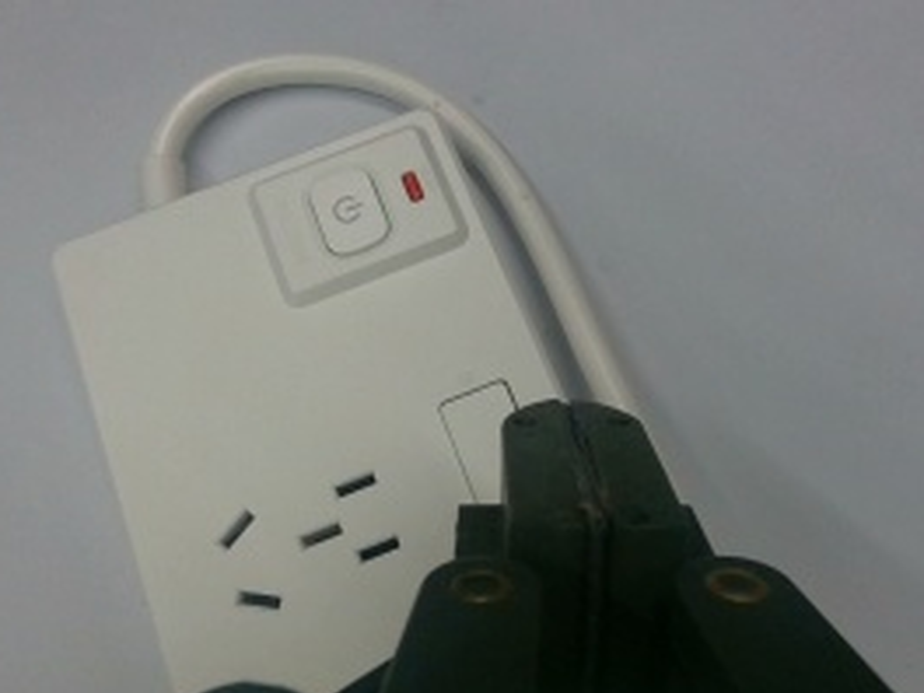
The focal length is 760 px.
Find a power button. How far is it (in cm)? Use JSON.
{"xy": [355, 222], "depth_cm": 14.9}
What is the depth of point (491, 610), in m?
0.07
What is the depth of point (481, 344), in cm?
14.4
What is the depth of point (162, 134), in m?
0.18
